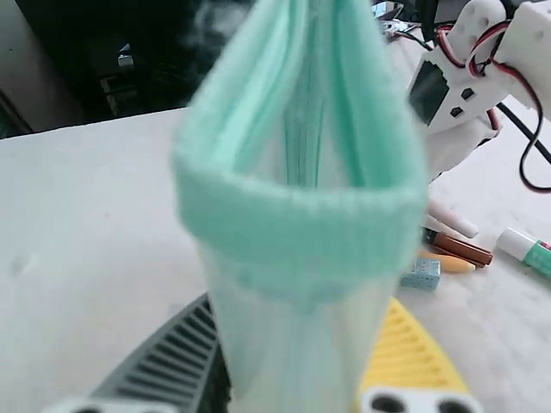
The surface at (102, 144) is at a depth of 16in.
The straight-line distance between the surface at (492, 316) and the surface at (184, 261) is 9in.
The distance from the camera to the surface at (540, 96) is 8in.
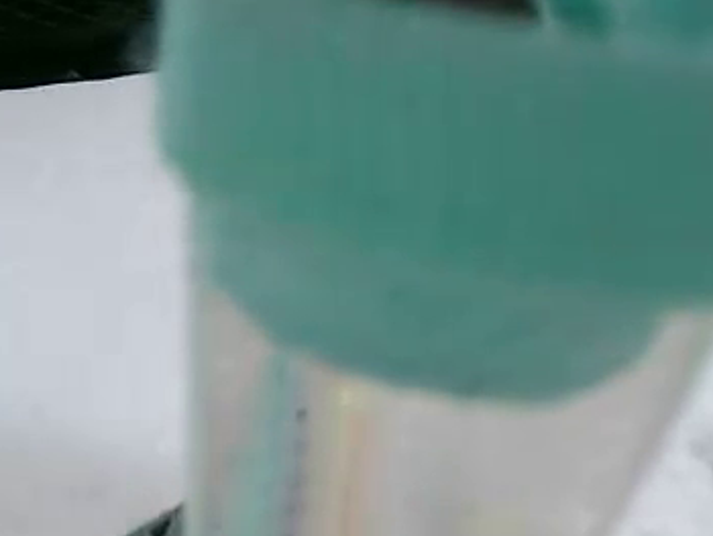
The surface at (49, 272) is at a depth of 14in.
The straight-line distance between the surface at (17, 361) and the surface at (5, 131) is 6in.
The distance from the camera to the surface at (33, 208) is 15in.
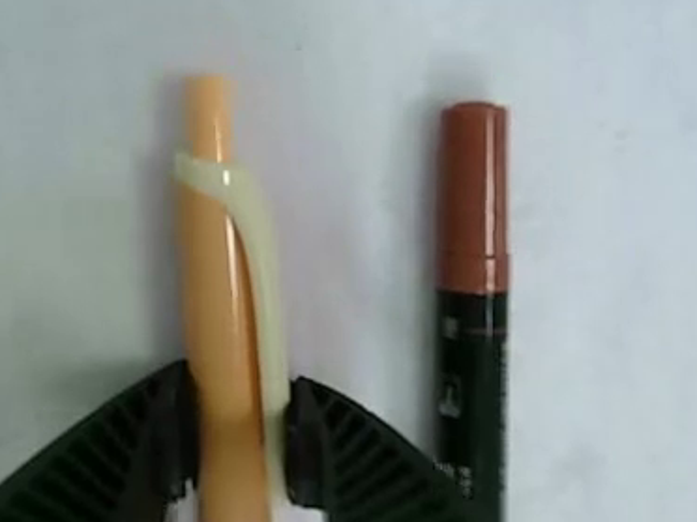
The orange pen near (225, 373) is at a depth of 5in.
The straight-line distance between the orange pen near (225, 373) and the brown-capped marker near (474, 279) is 2in.
The distance from the camera to the brown-capped marker near (474, 279) is 6in.
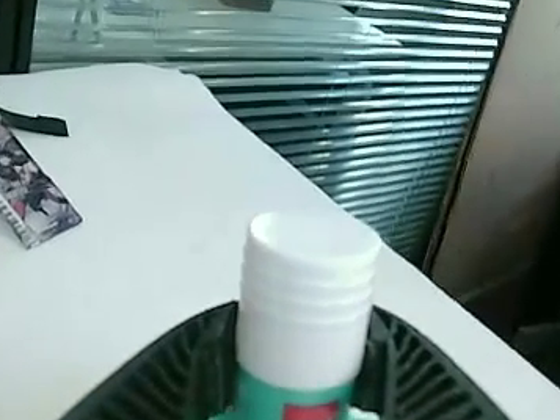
The small printed card near (10, 181) is at a depth of 19in.
The straight-line distance between the surface at (68, 323) and the small printed card near (10, 181) is 5in.
The distance from the camera to the surface at (27, 333) is 17in.
